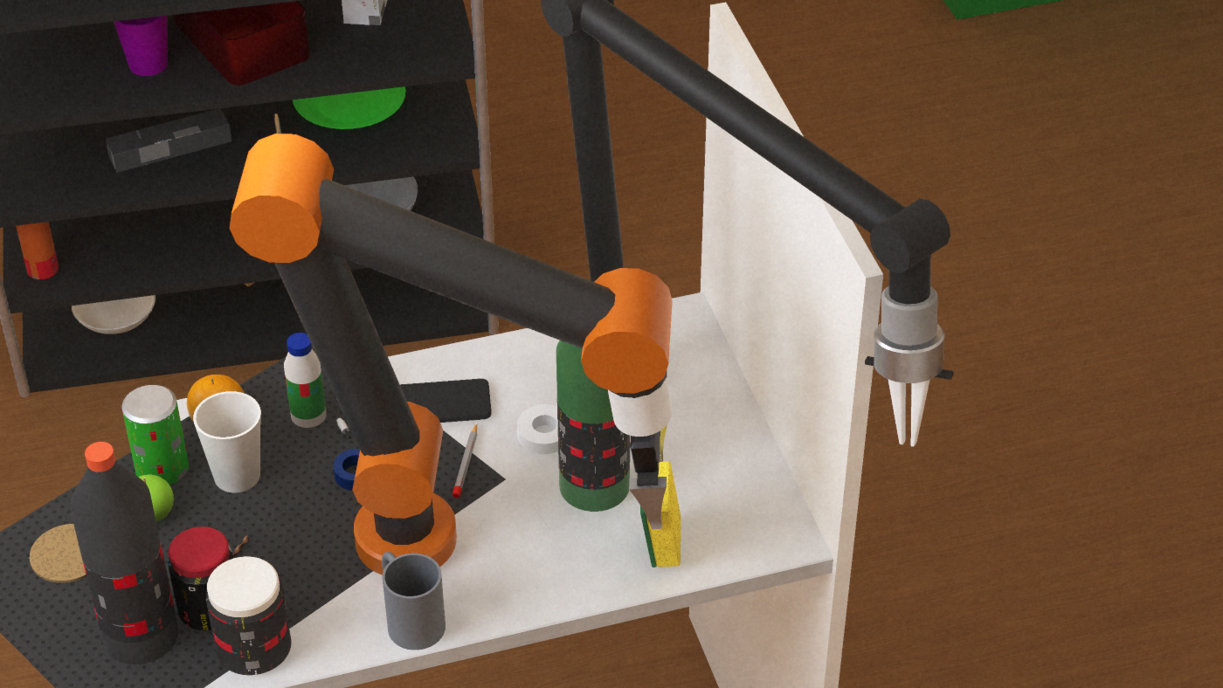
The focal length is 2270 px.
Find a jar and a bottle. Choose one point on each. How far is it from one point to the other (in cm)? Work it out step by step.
Jar: pixel (248, 615), depth ~ 254.3 cm
Bottle: pixel (123, 560), depth ~ 250.5 cm
Offset in the image plane ~ 14.7 cm
Depth offset = 254.3 - 250.5 = 3.8 cm
Distance = sqrt(offset in the image plane**2 + depth offset**2) = sqrt(14.7**2 + 3.8**2) = 15.2 cm
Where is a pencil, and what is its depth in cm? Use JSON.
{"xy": [465, 463], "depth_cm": 284.6}
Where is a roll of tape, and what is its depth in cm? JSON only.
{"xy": [534, 436], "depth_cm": 286.7}
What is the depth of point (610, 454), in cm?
273.6
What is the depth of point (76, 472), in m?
3.810
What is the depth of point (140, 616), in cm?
257.4
